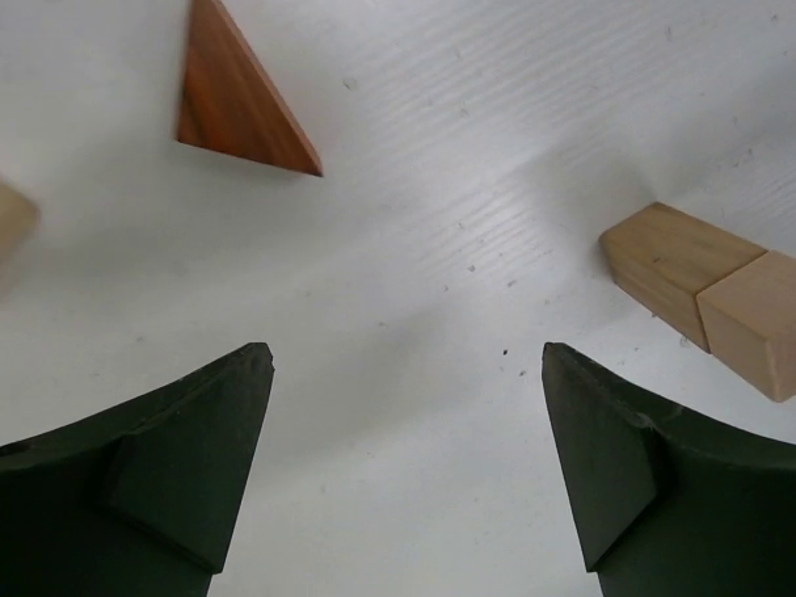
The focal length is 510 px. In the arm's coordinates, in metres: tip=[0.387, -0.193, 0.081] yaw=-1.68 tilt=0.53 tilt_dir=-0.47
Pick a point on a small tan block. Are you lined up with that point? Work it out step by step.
Small tan block: at (770, 316)
Spot straight below the gripper: (377, 278)
Gap right in the picture ≈ 0.104 m
Gap up in the picture ≈ 0.010 m, ignoring height (the point only appears below the landing spot because of the viewpoint)
Picture right, in the arm's axes = (cos(yaw), sin(yaw)) = (cos(-1.68), sin(-1.68)) = (-0.109, -0.994)
Picture up, in the arm's axes = (-sin(yaw), cos(yaw)) = (0.994, -0.109)
Move = gap right × picture right + gap up × picture up = 0.104 × (-0.109, -0.994) + 0.010 × (0.994, -0.109) = (-0.001, -0.104) m
New position = tip + move = (0.387, -0.193) + (-0.001, -0.104) = (0.386, -0.297) m
Distance to move = √((-0.001)² + (-0.104)²) = 0.104 m
Lined up (within 0.02 m)? 0.104 ≥ 0.02, so no
